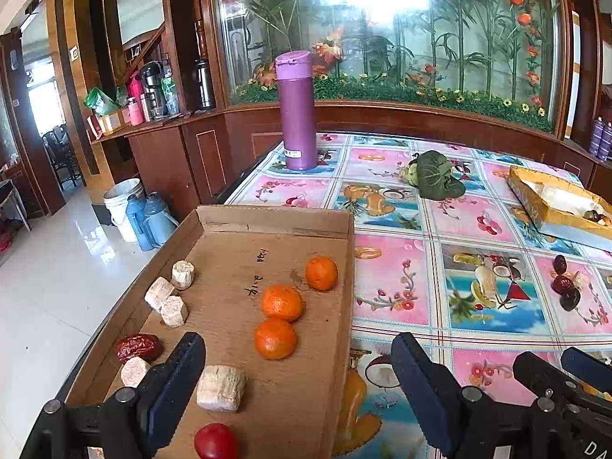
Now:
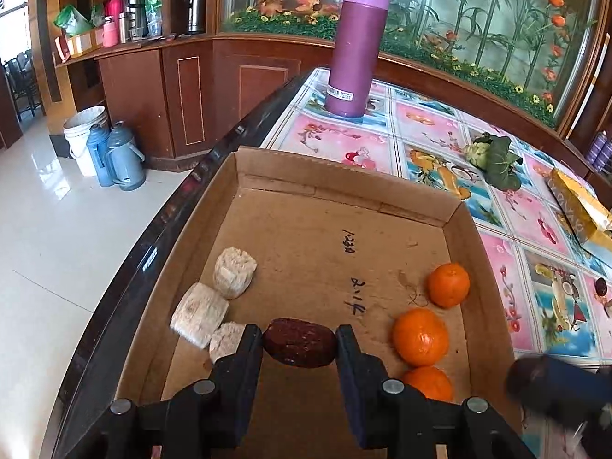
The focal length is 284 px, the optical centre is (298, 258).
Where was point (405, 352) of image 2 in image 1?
[266, 311]
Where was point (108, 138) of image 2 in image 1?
[145, 207]
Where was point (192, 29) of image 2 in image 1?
[205, 105]
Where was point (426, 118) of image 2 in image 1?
[378, 155]
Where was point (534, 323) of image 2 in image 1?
[437, 302]
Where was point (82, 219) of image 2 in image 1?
[125, 279]
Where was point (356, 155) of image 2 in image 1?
[294, 199]
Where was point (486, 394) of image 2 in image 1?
[340, 348]
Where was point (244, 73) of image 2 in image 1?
[256, 141]
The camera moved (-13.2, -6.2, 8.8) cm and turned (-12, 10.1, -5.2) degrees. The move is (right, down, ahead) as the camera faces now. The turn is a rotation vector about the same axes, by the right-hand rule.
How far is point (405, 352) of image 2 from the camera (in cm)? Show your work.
Same point in image 1: (266, 311)
Lens distortion: too large to triangulate
Estimated depth ~ 14.4 cm
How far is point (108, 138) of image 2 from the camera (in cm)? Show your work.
Same point in image 1: (145, 207)
Lens distortion: too large to triangulate
Estimated depth ~ 108.1 cm
